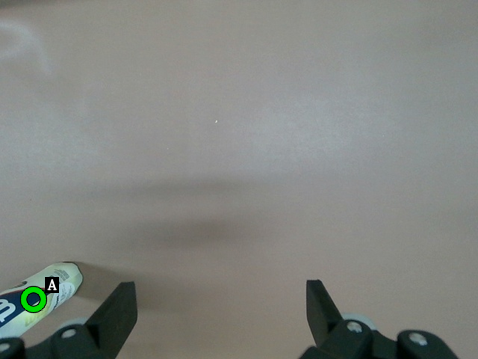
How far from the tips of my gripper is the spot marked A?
17.4 in.
